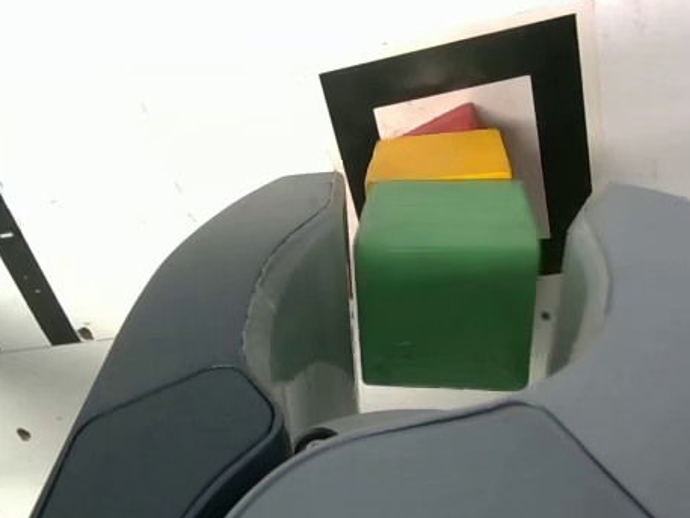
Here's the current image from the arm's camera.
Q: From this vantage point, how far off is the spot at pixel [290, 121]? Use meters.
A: Somewhere near 0.244m.
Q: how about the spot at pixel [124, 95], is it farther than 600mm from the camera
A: no
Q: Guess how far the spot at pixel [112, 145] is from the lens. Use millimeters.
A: Roughly 262mm.
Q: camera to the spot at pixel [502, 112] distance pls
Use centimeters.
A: I'd estimate 22.9cm.
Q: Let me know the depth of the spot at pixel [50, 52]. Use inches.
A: 9.7in or so.
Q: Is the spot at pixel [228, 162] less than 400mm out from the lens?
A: yes
